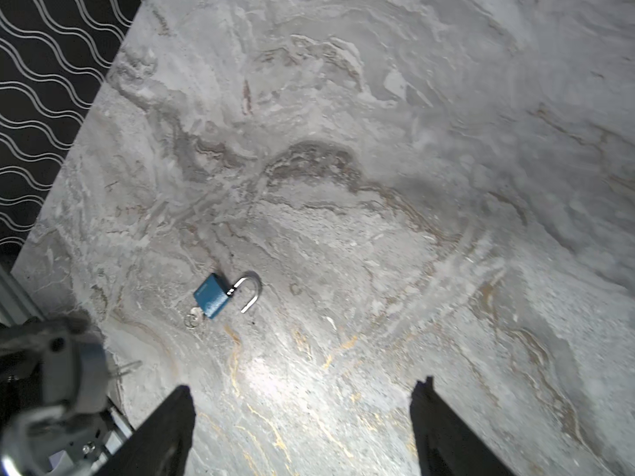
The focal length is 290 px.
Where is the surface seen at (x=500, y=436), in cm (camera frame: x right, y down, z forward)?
(14.7, 15.1, 24.5)

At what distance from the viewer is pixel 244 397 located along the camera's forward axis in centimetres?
31.5

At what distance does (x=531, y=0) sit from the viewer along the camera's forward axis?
290 millimetres

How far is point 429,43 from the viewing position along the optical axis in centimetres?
31.3

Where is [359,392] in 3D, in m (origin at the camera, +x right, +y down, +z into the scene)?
(0.039, 0.138, 0.282)

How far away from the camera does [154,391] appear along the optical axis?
34.9cm

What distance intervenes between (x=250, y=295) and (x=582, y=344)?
0.299 metres

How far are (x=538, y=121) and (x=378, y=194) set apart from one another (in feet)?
0.494

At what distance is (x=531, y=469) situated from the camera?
0.777ft

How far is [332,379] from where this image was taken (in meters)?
0.290

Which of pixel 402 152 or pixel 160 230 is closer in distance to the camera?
pixel 402 152

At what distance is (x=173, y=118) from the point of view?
409mm

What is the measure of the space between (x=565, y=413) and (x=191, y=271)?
0.382 meters

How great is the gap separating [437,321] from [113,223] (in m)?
0.443

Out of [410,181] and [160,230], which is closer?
[410,181]

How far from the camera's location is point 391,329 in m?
0.282

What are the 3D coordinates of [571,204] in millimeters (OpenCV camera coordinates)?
(212, -26, 256)

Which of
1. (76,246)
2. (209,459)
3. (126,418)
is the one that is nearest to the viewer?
(209,459)

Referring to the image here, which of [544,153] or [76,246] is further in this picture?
[76,246]

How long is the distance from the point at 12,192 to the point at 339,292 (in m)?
0.599

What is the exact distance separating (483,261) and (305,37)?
31.7 cm

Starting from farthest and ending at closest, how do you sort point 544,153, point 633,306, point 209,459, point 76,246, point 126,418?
1. point 76,246
2. point 126,418
3. point 209,459
4. point 544,153
5. point 633,306

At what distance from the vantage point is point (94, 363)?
0.383 ft
